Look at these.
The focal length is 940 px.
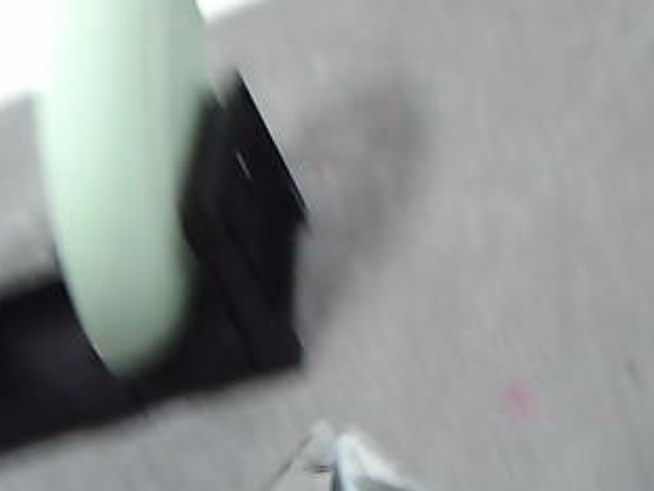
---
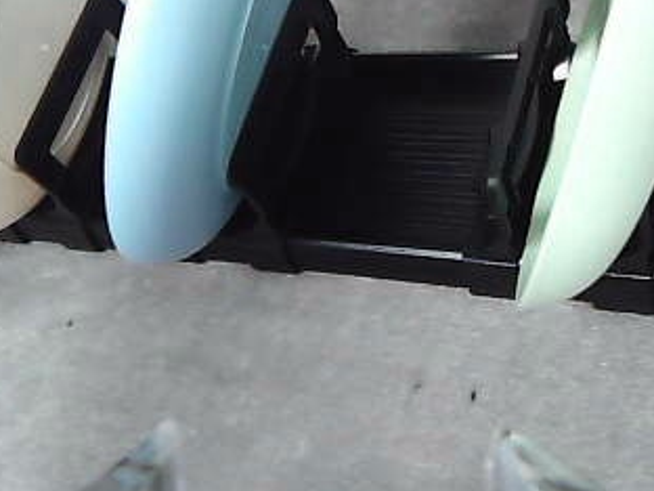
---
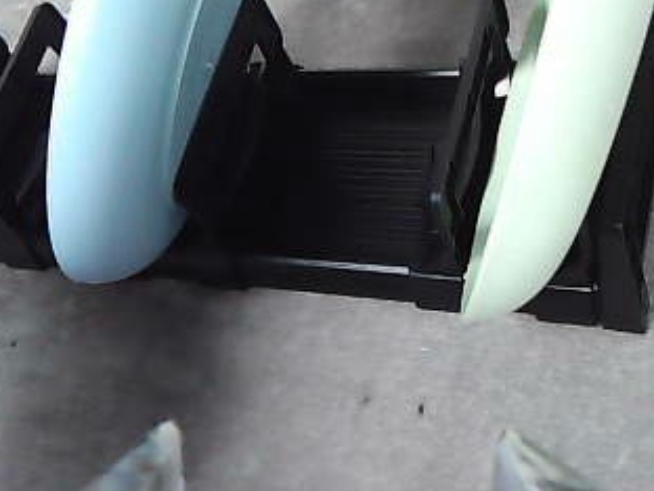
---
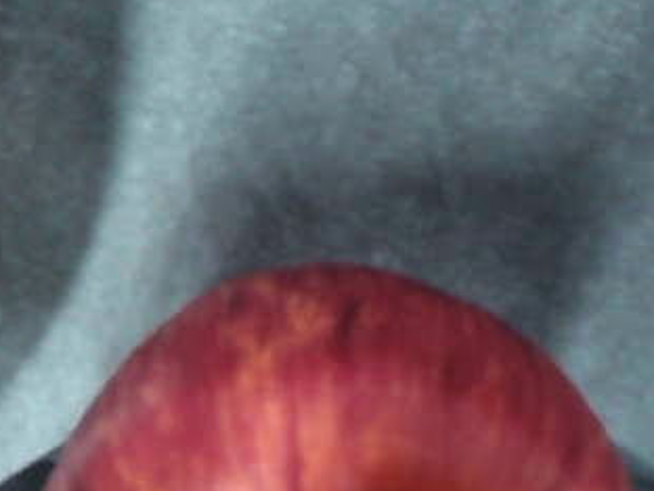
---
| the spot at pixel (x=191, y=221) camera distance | 15 cm |
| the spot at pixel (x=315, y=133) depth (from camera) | 14 cm |
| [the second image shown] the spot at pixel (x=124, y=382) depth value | 45 cm |
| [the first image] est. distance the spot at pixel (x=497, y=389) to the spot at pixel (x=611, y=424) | 4 cm |
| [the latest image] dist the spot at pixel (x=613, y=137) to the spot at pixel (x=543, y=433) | 6 cm |
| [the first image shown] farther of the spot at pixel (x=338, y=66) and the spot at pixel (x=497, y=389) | The spot at pixel (x=338, y=66) |
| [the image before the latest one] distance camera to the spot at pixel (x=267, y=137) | 45 cm |
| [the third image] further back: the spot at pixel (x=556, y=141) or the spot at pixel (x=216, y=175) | The spot at pixel (x=216, y=175) |
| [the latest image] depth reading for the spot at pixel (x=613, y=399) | 15 cm |
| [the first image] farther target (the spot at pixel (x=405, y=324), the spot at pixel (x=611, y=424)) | The spot at pixel (x=405, y=324) |
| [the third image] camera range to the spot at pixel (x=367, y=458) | 37 cm |
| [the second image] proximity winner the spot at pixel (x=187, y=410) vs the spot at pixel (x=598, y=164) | The spot at pixel (x=598, y=164) |
